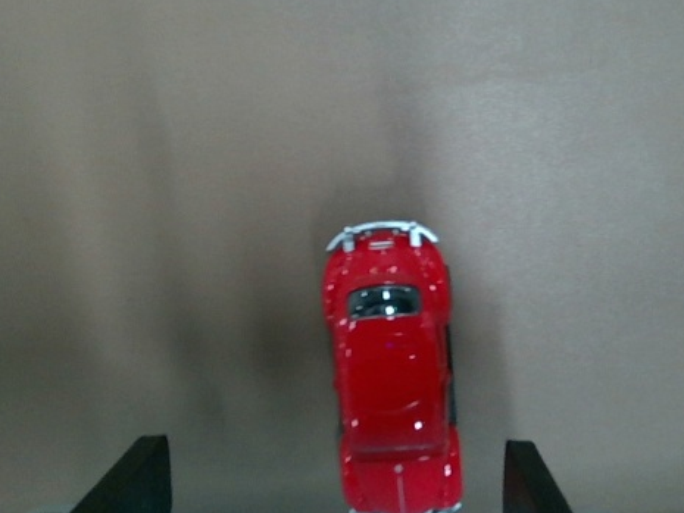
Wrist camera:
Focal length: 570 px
toy pixel:
x=393, y=378
distance from camera to the spot at pixel x=330, y=227:
22 centimetres.
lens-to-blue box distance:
Not found.
the spot at pixel x=437, y=72 camera distance:
21 centimetres.
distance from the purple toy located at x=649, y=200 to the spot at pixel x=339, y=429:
Not visible.
